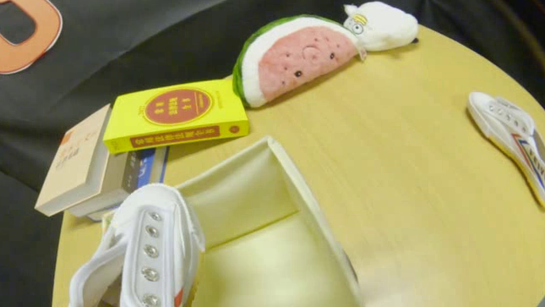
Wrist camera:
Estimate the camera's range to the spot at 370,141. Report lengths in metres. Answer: 0.425 m
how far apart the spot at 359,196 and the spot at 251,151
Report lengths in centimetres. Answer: 19.7 cm
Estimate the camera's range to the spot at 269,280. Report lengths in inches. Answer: 11.4 in
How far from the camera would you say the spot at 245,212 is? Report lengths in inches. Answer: 11.5 in
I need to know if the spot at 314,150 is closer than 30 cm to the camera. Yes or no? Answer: no
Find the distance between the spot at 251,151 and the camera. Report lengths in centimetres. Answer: 23.0 cm
